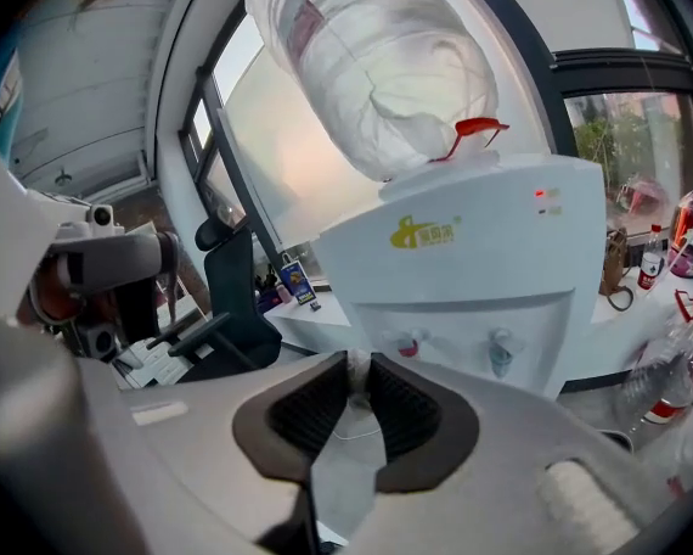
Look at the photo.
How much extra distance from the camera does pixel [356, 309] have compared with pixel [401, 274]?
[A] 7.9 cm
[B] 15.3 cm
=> A
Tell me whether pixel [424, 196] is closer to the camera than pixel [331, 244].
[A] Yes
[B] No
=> A
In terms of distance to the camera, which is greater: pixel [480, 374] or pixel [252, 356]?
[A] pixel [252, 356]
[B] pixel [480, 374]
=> A
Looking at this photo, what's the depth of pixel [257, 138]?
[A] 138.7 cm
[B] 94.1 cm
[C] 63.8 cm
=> B
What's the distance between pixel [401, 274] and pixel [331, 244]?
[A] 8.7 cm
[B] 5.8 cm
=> A
